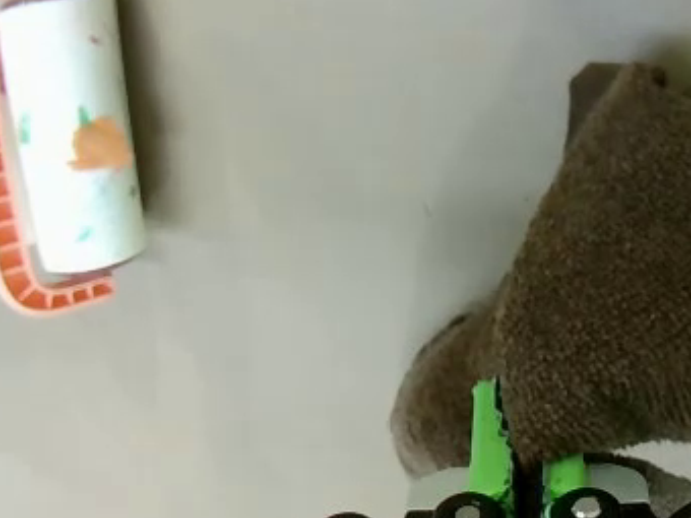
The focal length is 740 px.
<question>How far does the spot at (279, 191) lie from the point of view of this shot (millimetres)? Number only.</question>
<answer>279</answer>
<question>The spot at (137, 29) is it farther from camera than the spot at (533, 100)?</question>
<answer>yes</answer>
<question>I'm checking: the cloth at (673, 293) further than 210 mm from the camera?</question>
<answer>no</answer>
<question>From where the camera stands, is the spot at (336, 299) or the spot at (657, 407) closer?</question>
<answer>spot at (657, 407)</answer>
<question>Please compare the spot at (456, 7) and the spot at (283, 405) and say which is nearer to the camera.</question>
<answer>spot at (456, 7)</answer>
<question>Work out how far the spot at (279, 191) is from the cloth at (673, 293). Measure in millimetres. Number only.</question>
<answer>187</answer>
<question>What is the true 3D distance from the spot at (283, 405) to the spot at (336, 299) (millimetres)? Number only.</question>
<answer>61</answer>
